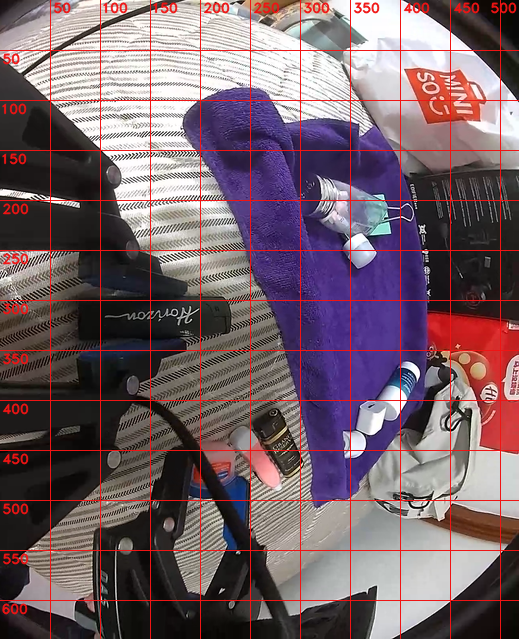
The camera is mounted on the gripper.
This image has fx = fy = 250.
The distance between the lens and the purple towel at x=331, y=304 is 19cm.
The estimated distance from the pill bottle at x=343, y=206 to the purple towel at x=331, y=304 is 8cm.
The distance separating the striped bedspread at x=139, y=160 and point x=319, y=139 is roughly 11cm.
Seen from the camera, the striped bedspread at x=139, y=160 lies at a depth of 11cm.
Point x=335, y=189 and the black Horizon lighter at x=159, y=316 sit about 13cm from each other.
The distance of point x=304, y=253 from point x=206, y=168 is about 8cm.
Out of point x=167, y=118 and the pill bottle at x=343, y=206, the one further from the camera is the pill bottle at x=343, y=206.
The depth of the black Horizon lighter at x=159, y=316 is 11cm.
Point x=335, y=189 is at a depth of 14cm.
